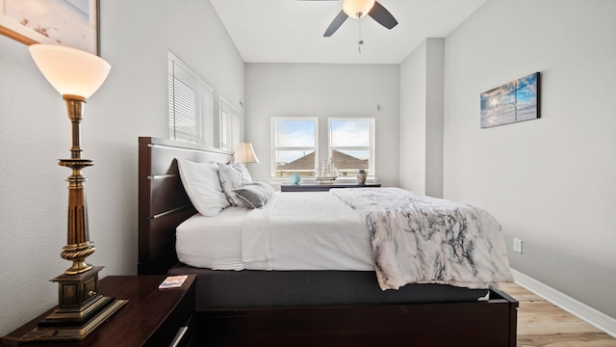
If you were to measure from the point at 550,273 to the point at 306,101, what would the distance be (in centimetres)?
394

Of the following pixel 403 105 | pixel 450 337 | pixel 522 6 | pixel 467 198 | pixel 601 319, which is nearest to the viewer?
pixel 450 337

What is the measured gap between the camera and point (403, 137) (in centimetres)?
446

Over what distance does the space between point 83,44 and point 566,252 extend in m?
3.53

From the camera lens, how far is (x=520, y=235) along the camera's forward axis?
7.99ft

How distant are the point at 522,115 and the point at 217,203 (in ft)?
9.78

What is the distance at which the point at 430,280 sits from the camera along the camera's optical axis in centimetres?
138

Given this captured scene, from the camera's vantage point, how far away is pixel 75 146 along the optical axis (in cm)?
76

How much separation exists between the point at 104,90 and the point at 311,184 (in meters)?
3.19

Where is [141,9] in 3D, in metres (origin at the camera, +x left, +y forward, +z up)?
(1.07, 1.52, 1.05)

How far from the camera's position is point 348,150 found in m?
4.66

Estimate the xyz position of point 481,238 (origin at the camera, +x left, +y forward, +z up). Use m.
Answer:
(-1.08, 1.48, -0.40)

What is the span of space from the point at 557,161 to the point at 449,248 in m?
1.55

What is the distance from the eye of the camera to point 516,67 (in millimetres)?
2461

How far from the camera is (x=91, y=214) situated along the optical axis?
1.15 meters

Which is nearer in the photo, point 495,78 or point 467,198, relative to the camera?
point 495,78

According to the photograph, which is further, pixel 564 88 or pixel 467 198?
pixel 467 198

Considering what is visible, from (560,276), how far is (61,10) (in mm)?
3679

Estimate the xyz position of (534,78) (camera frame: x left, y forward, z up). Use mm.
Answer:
(-2119, 2229, 886)

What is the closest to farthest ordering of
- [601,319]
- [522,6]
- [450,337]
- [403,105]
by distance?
[450,337] → [601,319] → [522,6] → [403,105]

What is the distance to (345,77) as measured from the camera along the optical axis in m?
4.52

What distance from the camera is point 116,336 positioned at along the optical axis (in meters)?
0.72

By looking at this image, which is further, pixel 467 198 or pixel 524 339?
pixel 467 198
